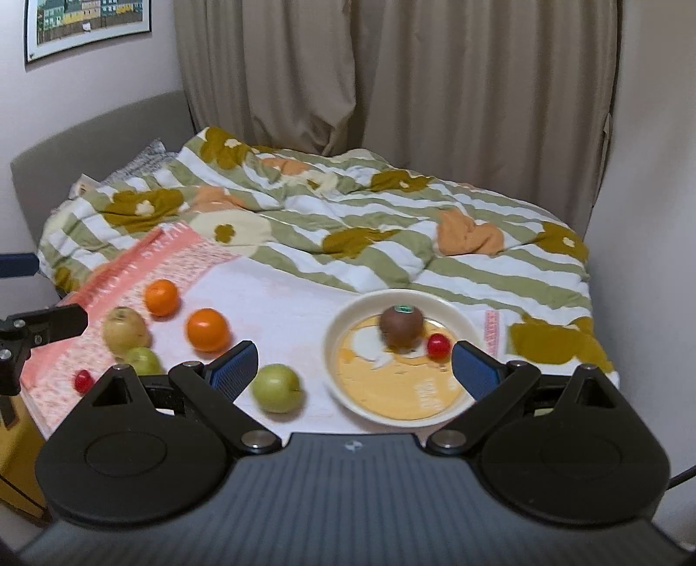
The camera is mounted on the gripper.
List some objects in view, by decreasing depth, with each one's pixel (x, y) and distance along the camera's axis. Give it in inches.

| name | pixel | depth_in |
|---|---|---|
| gray patterned pillow | [155, 156] | 53.0 |
| beige curtain | [512, 98] | 42.4 |
| striped floral blanket | [353, 220] | 39.6 |
| round plate | [433, 308] | 16.8 |
| orange fruit | [161, 297] | 16.3 |
| brown round fruit | [401, 327] | 14.9 |
| red cherry tomato | [439, 346] | 14.5 |
| orange fruit | [207, 330] | 14.4 |
| green apple | [124, 329] | 13.4 |
| green apple | [145, 362] | 12.4 |
| green apple | [276, 388] | 12.0 |

